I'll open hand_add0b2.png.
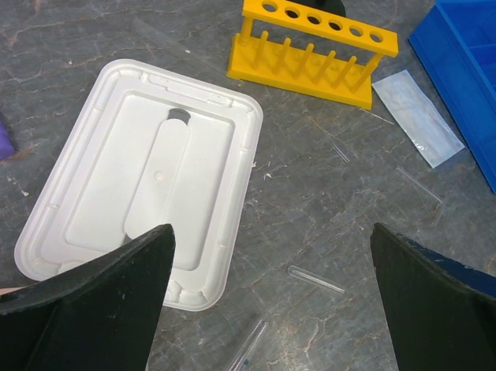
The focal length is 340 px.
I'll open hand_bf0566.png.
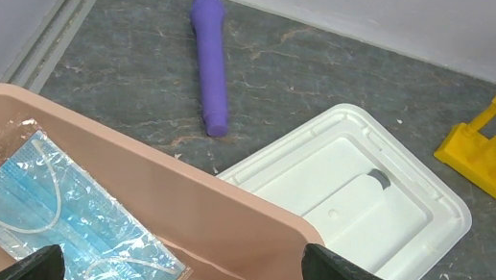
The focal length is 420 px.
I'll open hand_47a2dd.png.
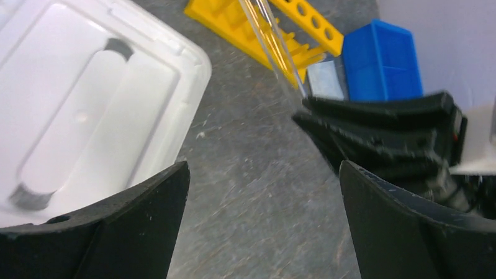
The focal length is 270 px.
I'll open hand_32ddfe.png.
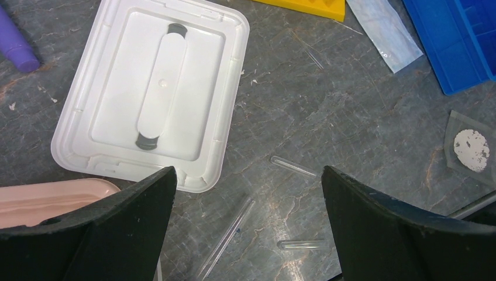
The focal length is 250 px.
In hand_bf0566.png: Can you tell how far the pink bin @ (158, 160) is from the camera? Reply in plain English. The range from the camera to the pink bin @ (158, 160) is 300 mm.
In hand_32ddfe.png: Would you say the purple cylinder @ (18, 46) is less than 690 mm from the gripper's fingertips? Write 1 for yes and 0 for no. 1
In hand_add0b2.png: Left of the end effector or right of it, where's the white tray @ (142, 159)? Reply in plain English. To line up with the white tray @ (142, 159), the gripper must shift left.
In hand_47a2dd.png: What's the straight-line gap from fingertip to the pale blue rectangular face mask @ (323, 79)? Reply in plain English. From the fingertips, the distance to the pale blue rectangular face mask @ (323, 79) comes to 437 mm.
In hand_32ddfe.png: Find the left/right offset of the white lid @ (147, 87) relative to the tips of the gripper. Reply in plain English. To line the gripper up with the white lid @ (147, 87), it needs to move 150 mm to the left.
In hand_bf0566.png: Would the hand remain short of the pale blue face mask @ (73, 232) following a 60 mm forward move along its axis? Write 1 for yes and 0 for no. 1
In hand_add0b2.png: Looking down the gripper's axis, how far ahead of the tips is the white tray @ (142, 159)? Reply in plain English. Only counting the approach direction, the white tray @ (142, 159) is forward of the fingertip plane by 221 mm.
